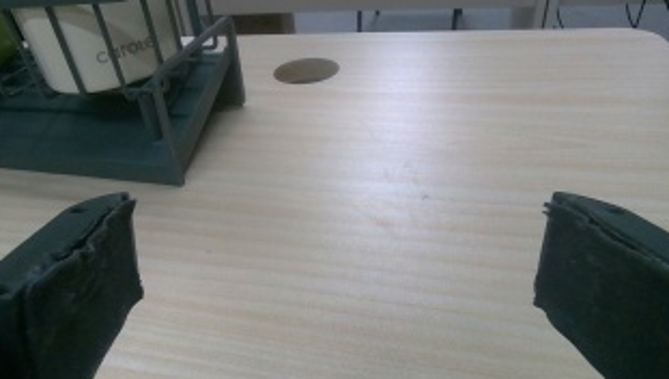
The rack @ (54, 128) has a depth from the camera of 0.263 m.
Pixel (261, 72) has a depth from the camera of 0.363 m.
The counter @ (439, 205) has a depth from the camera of 0.220 m.
